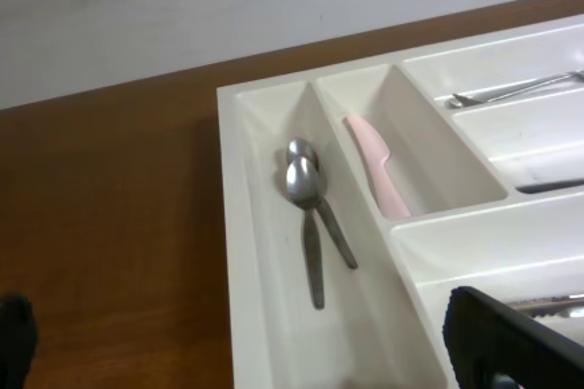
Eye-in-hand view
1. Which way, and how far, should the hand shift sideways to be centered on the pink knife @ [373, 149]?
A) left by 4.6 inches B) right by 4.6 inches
B
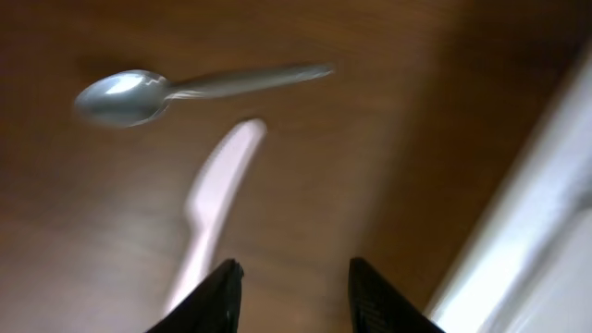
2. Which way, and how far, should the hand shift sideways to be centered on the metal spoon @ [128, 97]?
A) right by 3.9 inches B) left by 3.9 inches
B
